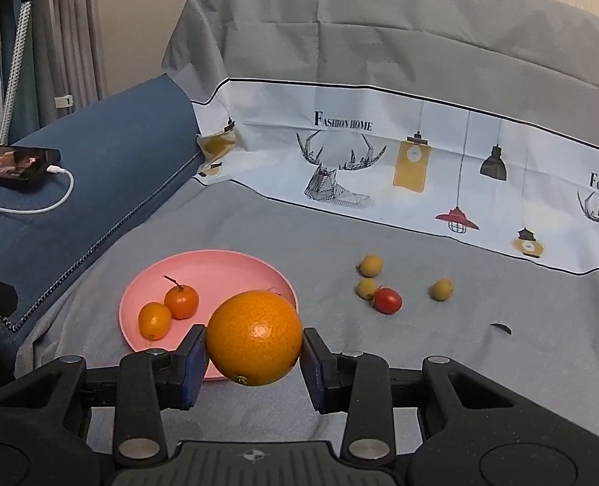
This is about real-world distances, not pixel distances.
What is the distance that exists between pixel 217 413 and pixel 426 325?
10.38 inches

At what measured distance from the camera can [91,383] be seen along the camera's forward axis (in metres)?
0.082

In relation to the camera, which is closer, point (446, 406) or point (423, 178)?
point (446, 406)

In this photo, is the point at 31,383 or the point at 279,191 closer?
the point at 31,383

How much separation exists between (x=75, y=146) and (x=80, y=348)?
273 millimetres

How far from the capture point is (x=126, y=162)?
51.2cm

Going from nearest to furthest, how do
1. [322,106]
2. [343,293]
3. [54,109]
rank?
1. [343,293]
2. [322,106]
3. [54,109]

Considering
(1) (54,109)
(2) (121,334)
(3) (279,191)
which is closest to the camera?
(2) (121,334)

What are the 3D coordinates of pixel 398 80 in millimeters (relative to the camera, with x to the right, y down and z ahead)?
(192, -303, 673)

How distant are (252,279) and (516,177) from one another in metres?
0.558

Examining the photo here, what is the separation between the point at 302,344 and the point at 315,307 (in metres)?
0.344

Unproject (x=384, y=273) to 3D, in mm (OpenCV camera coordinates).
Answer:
(118, 41, 528)

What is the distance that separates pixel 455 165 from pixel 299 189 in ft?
1.025

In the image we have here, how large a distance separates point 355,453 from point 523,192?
766mm

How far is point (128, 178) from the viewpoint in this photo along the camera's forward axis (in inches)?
20.41

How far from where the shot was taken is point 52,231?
380mm

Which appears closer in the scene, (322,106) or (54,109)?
(322,106)

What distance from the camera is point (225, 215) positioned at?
0.600 m

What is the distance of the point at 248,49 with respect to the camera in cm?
69.9

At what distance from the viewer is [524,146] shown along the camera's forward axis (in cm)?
66.5

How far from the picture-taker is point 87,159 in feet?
1.475

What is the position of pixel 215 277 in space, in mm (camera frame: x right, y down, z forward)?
(-104, 44, 478)

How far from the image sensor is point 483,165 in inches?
27.59
